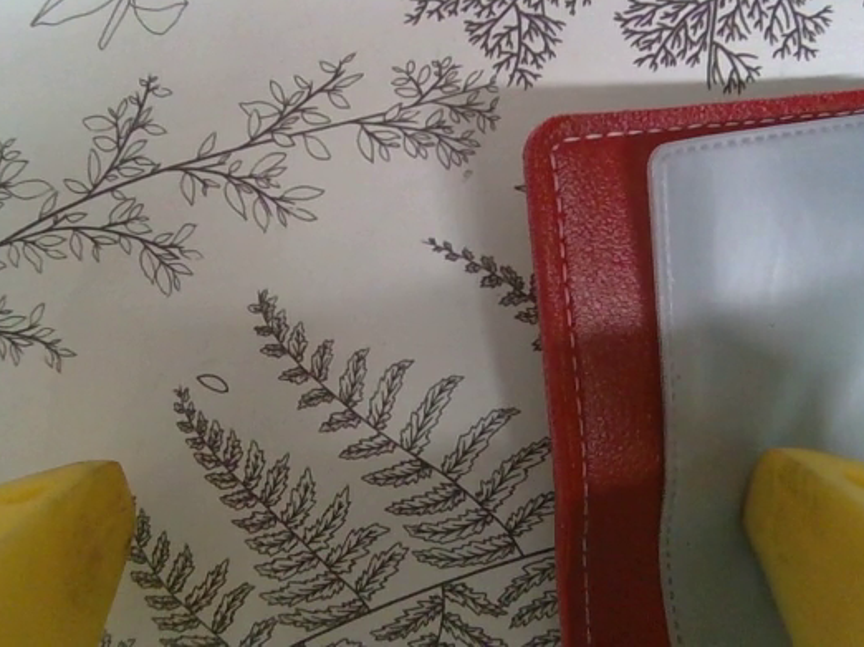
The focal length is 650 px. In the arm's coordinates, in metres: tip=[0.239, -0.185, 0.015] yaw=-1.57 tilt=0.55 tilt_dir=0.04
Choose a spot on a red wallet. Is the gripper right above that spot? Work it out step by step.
Red wallet: at (585, 159)
Spot straight below the gripper: (440, 478)
Gap right in the picture ~ 0.020 m
Gap up in the picture ~ 0.044 m
Picture right, in the arm's axes = (cos(yaw), sin(yaw)) = (cos(-1.57), sin(-1.57)) = (0.001, -1.000)
Picture up, in the arm's axes = (-sin(yaw), cos(yaw)) = (1.000, 0.001)
Move = gap right * picture right + gap up * picture up = 0.020 * (0.001, -1.000) + 0.044 * (1.000, 0.001) = (0.044, -0.020) m
Goal = tip + move = (0.239, -0.185) + (0.044, -0.020) = (0.283, -0.205) m
Distance to move = sqrt(0.044**2 + (-0.020)**2) = 0.048 m
Lined up (within 0.02 m)? 0.048 >= 0.02, so no
